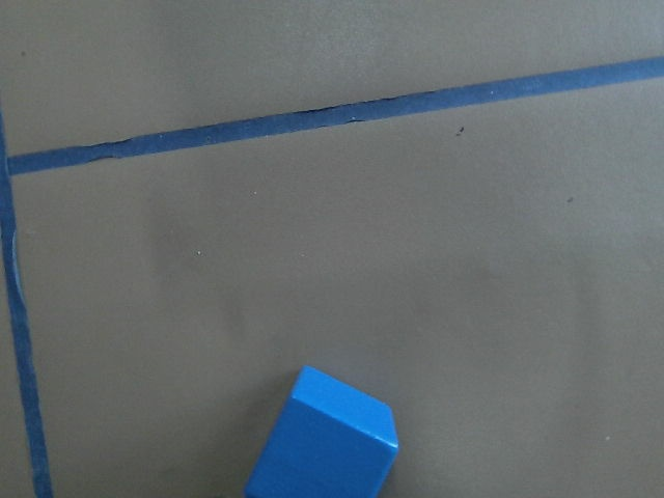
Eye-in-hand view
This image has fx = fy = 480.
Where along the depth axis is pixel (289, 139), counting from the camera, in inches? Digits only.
9.8
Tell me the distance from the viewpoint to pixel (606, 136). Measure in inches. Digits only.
9.5
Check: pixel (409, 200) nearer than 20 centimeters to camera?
no
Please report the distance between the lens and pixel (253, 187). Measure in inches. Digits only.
9.9
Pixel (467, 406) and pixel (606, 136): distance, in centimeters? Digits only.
15.4
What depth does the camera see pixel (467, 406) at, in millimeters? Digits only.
246
